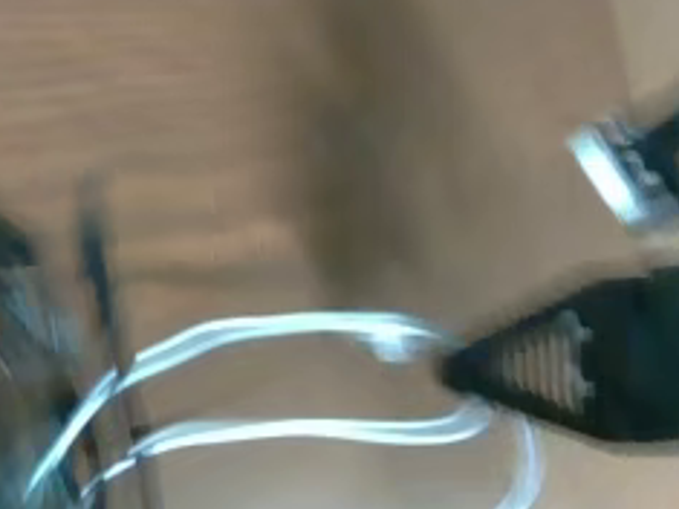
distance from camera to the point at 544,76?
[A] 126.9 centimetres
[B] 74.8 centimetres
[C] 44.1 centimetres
[B] 74.8 centimetres
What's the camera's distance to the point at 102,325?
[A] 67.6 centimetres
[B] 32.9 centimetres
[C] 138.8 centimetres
[B] 32.9 centimetres
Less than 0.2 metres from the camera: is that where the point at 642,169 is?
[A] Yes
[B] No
[B] No
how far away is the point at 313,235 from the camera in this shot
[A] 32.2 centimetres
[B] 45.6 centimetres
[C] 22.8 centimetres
[B] 45.6 centimetres
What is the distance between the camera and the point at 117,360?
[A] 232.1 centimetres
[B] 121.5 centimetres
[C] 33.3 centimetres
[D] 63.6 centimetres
[C] 33.3 centimetres
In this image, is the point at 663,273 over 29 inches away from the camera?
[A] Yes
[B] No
[B] No
